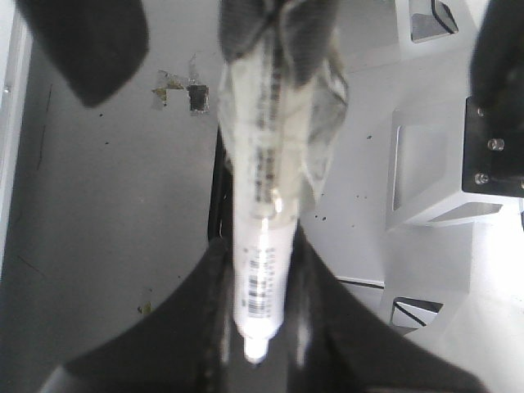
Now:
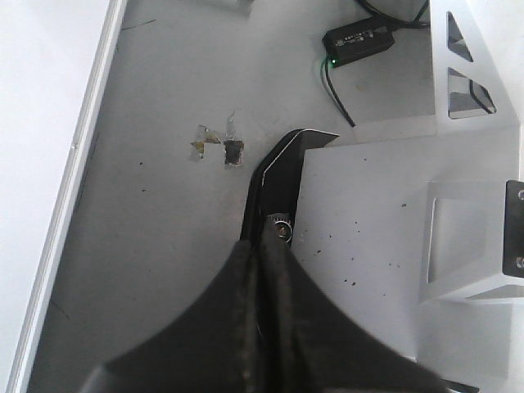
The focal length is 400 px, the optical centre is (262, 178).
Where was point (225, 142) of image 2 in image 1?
[188, 88]
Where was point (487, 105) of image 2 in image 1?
[449, 24]
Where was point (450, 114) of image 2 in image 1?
[413, 37]
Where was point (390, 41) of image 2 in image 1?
out of view
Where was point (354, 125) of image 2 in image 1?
hidden
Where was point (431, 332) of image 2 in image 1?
[398, 256]
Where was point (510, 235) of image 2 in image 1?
[469, 152]
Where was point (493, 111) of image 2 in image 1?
[455, 31]
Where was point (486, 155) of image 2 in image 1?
[449, 78]
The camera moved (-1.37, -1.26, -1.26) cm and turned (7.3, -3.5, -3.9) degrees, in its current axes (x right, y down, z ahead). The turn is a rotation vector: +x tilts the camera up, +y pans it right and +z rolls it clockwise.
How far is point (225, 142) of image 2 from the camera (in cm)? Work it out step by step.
Match in image 1: (188, 88)
Lens distortion: small
Without the rotation = (188, 88) rotated by (-7.3, 3.5, 3.9) degrees = (219, 137)
Disparity in x = 219 - 225 = -6 px, too small to triangulate
Depth ≈ 103.2 cm
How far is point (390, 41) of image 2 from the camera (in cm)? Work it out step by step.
Match in image 1: out of view, so can't triangulate
Depth ≈ 112.4 cm
